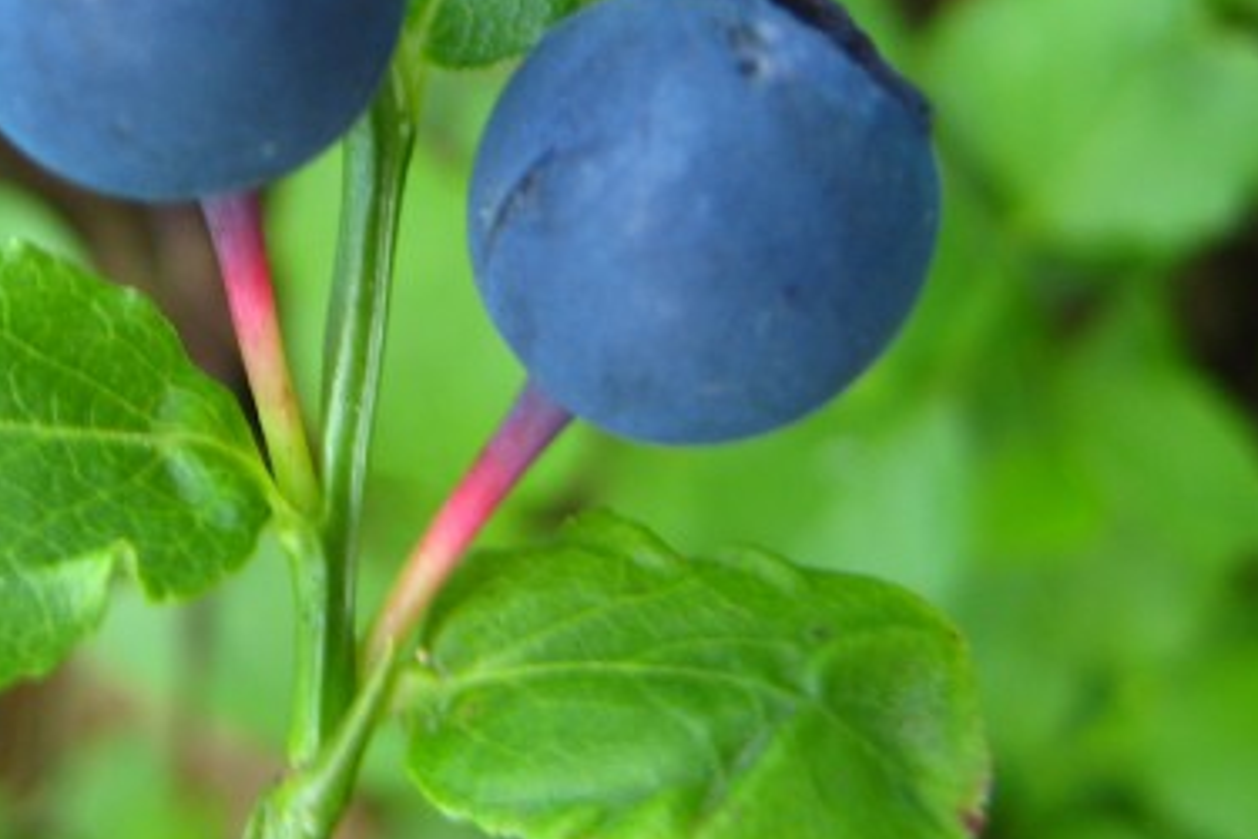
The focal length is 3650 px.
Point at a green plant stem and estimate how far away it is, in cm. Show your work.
Location: (353, 397)
Opposite edges: (300, 760), (394, 82)
Size in the image = √((394 − 300)² + (760 − 82)²) = 684 px
Actual size ≈ 1.3 cm
Depth = focal length × actual size ÷ size in the image = 3650 × 1.3 ÷ 684 = 6.9 cm
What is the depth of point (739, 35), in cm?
6.2
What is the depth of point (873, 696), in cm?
6.6
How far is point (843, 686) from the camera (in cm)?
6.5
